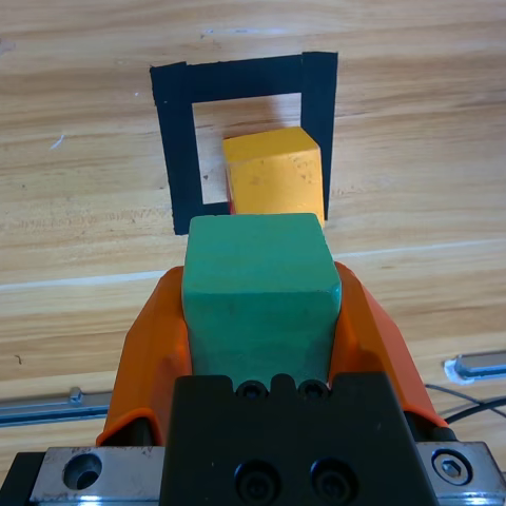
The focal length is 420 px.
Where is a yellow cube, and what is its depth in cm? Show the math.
Pixel: (274, 175)
Endpoints: (228, 182), (322, 175)
Size in the image = √((322 - 228)² + (182 - 175)²) = 94 px
Real size ≈ 4.0 cm
Distance from the camera = focal length × real size / size in the image = 420 × 4.0 / 94 = 17.9 cm
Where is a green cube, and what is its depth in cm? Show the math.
Pixel: (258, 288)
Endpoints: (182, 303), (340, 298)
Size in the image = √((340 - 182)² + (303 - 298)²) = 158 px
Real size ≈ 4.0 cm
Distance from the camera = focal length × real size / size in the image = 420 × 4.0 / 158 = 10.6 cm
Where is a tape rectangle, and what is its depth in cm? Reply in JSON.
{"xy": [174, 138], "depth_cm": 24.3}
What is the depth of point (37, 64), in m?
0.218
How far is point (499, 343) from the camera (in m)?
0.348
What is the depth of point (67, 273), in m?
0.286
